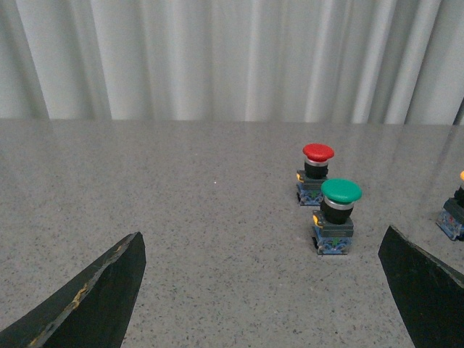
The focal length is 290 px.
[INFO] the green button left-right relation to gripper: Right
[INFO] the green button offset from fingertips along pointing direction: 15 centimeters
